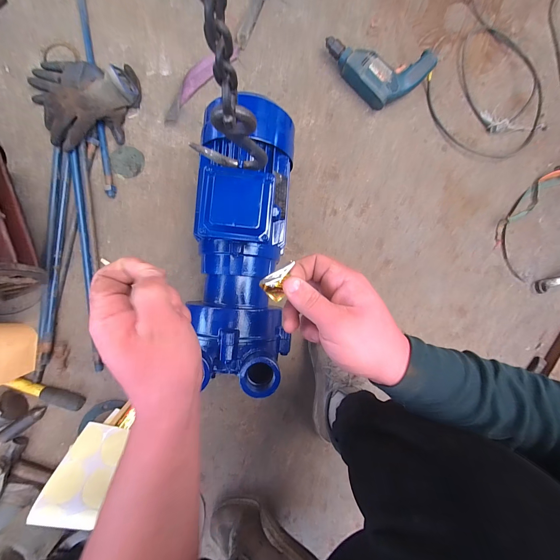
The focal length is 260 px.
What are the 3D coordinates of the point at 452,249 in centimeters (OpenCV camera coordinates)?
(45.3, -8.1, 68.3)

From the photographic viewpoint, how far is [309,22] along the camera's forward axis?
665 mm

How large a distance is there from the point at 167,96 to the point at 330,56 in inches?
16.76

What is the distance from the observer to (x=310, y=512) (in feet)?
2.073

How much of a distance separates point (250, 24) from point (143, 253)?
619mm

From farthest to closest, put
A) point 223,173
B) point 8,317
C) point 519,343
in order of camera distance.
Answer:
point 519,343 → point 8,317 → point 223,173

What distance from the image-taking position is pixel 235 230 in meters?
0.388

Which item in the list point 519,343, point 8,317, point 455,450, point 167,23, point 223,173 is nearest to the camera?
point 455,450

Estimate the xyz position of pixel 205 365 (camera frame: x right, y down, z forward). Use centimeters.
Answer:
(-11.4, 13.1, 39.5)

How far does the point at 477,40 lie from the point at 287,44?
52.4 cm

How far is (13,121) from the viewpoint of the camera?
0.584 meters

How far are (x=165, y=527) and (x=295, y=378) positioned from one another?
1.439ft

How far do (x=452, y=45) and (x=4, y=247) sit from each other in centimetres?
112.5

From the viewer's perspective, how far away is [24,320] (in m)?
0.589

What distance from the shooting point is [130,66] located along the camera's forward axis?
615mm

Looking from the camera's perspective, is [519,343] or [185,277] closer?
[185,277]

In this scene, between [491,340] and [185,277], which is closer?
[185,277]

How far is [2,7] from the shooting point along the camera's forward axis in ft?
1.973

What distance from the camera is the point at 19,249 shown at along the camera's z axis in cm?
46.8

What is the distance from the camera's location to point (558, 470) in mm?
213

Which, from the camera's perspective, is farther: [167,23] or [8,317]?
[167,23]

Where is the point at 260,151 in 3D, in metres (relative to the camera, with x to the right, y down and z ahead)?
(-0.028, -0.181, 0.364)

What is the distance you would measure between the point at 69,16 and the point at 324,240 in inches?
31.76
